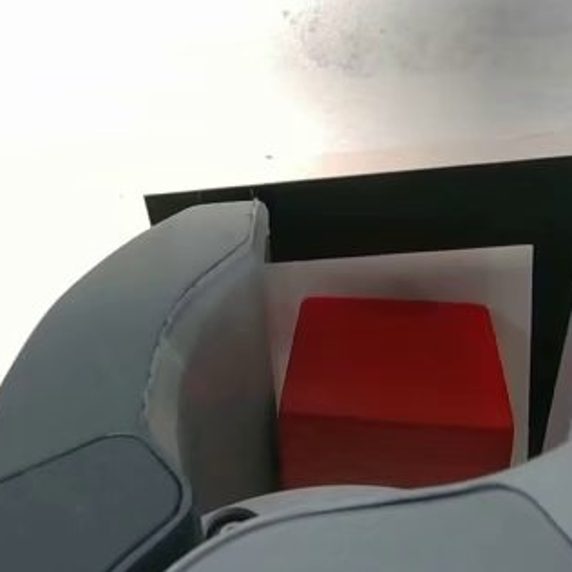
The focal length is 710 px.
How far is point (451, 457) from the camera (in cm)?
12.1
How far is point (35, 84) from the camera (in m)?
0.143
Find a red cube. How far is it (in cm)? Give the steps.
Pixel: (395, 399)
Endpoints: (282, 393), (505, 390)
Size in the image = √((505 − 282)² + (393 − 390)²) = 223 px
True size ≈ 3.9 cm
Depth = focal length × true size ÷ size in the image = 710 × 3.9 ÷ 223 = 12.4 cm
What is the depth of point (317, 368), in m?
0.133
